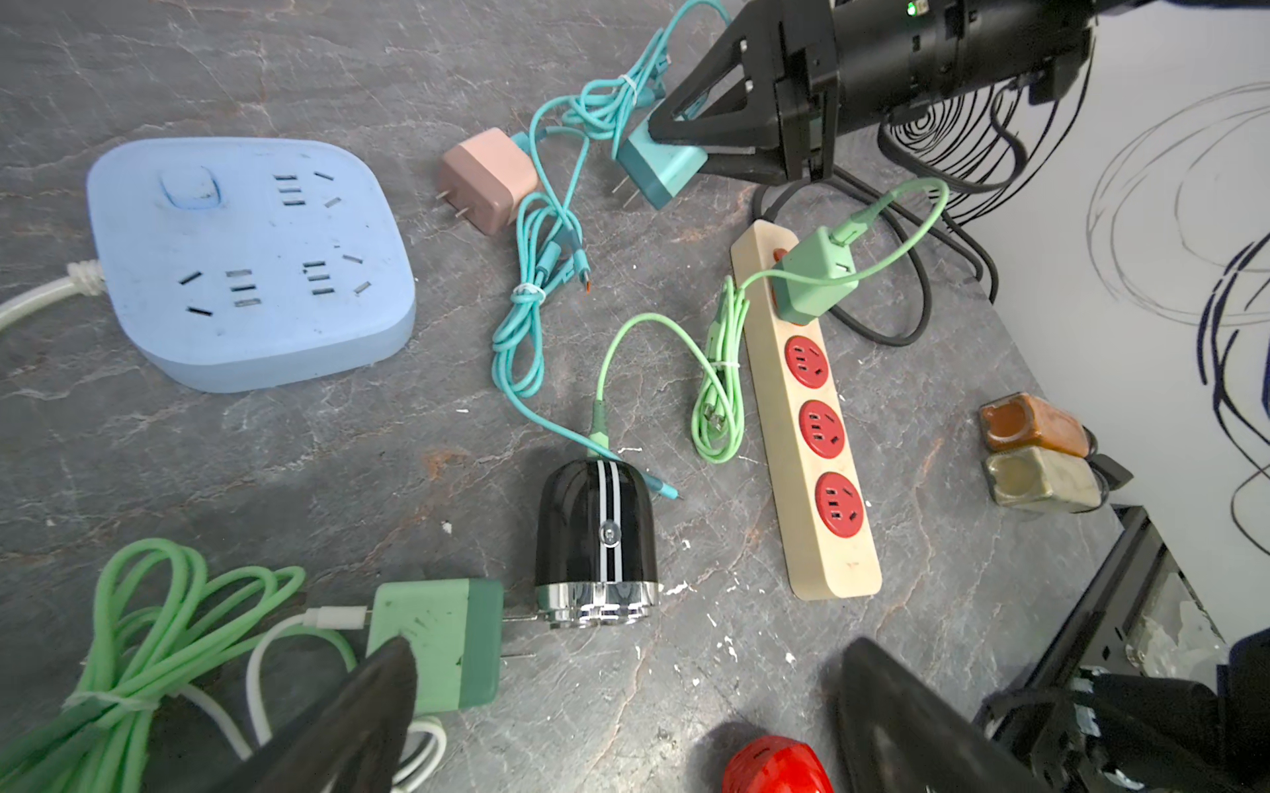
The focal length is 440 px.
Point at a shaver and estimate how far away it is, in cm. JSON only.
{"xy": [597, 585], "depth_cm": 18.5}
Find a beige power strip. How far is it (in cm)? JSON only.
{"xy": [831, 557], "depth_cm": 25.2}
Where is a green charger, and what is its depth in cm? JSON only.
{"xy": [447, 615], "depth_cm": 16.5}
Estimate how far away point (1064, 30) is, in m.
0.202
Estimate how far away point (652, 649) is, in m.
0.220
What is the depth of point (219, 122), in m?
0.219
